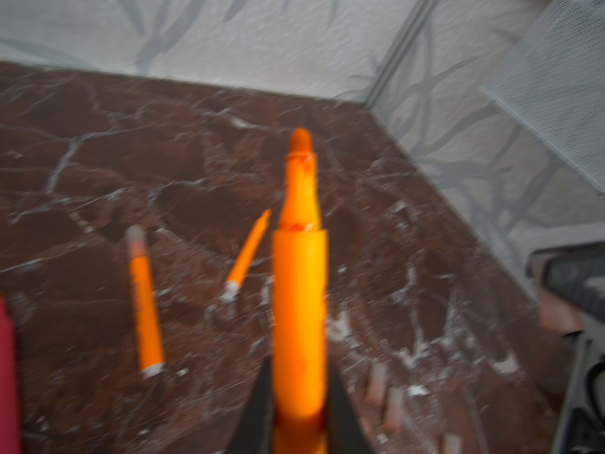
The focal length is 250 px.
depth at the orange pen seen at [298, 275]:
64 millimeters
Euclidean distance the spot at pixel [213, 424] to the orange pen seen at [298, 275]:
212 millimeters
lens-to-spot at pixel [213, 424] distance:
208 millimeters
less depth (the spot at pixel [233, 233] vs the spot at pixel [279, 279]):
the spot at pixel [279, 279]
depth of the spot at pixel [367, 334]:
315 millimeters
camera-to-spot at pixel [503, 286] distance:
504 millimeters
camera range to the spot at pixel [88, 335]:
206 millimeters
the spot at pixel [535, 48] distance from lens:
459 millimeters
